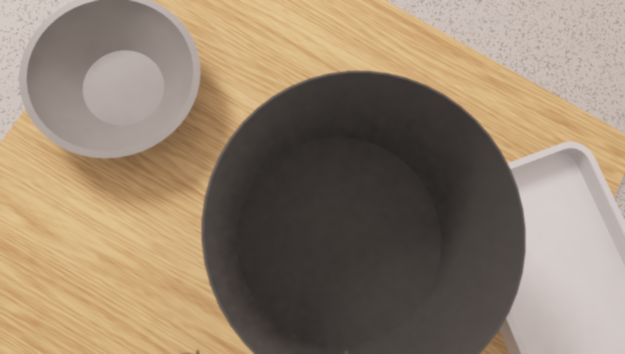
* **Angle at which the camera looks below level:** 78°
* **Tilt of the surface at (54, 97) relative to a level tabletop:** 45°
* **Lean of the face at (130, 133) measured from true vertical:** 47°
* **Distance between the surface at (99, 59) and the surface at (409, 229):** 8.6 inches
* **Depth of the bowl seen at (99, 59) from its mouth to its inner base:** 0.9 inches
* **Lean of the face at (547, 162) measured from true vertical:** 90°
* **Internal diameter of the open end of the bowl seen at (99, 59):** 3.6 inches
